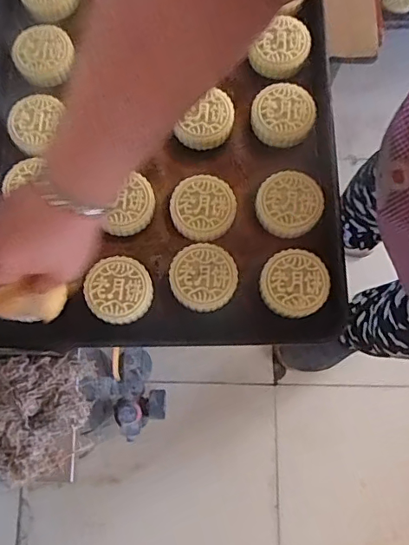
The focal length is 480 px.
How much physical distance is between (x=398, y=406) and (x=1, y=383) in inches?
38.96

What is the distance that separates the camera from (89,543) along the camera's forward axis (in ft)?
3.550

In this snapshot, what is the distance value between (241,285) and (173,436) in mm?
743

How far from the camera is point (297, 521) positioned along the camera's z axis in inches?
44.24

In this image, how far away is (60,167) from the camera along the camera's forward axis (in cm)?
34.8

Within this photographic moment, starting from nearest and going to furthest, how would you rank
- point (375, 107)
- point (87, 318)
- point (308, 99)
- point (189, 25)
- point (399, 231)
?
point (189, 25)
point (87, 318)
point (308, 99)
point (399, 231)
point (375, 107)

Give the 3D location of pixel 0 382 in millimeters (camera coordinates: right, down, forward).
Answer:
(-221, 119, 510)

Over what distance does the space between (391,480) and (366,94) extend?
3.228 feet

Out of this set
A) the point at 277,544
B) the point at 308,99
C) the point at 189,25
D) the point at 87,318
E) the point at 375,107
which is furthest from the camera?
the point at 375,107

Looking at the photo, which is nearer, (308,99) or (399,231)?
(308,99)

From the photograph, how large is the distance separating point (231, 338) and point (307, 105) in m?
0.282

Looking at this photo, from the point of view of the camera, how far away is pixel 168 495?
1137 millimetres

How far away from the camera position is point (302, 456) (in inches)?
45.69

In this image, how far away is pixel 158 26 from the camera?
0.987 feet

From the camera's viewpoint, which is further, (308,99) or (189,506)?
(189,506)

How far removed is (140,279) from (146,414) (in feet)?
1.284

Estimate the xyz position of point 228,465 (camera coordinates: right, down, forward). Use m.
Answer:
(0.055, 0.465, 1.155)

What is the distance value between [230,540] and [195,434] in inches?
9.89

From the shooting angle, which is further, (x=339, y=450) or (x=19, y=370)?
(x=339, y=450)

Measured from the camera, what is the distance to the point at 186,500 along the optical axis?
1.137 m

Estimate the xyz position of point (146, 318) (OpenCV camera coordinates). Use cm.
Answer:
(-6.3, 5.1, 51.8)

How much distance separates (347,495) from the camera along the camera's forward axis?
1.143 meters

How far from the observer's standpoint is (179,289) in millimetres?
512
